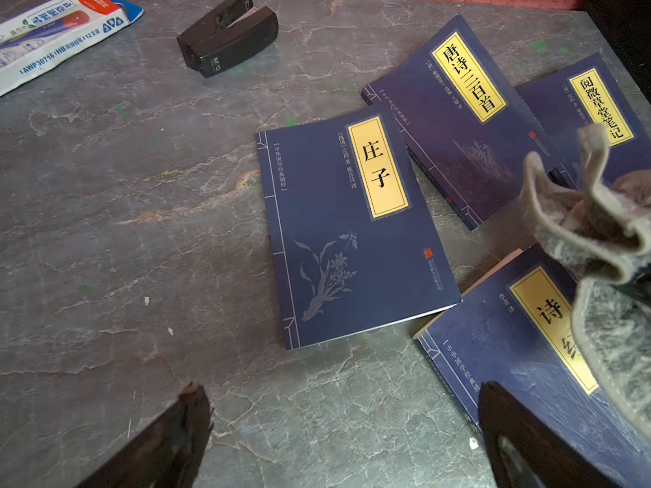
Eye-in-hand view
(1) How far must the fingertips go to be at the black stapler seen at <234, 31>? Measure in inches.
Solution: roughly 13.0 inches
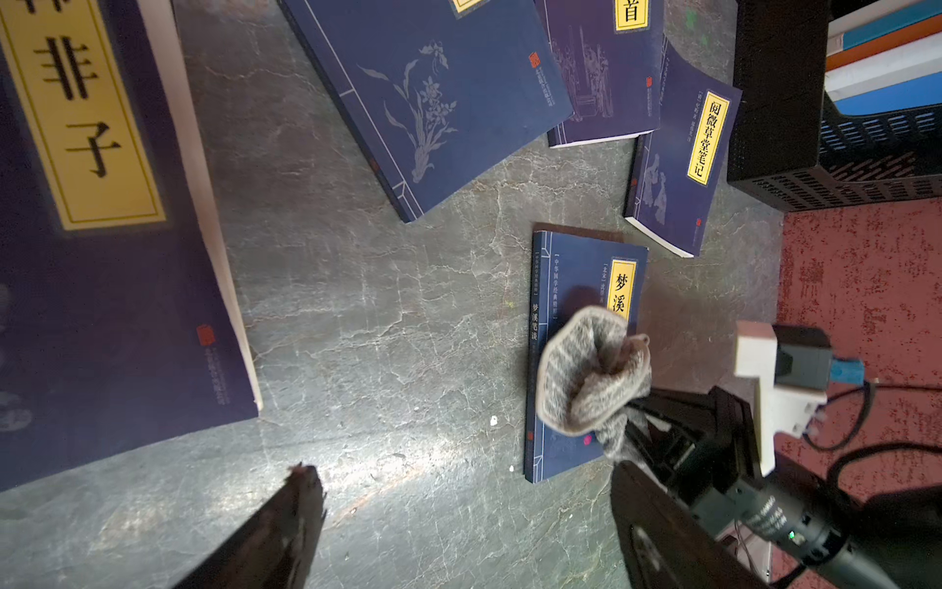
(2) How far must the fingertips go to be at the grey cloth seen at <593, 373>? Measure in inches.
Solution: roughly 7.5 inches
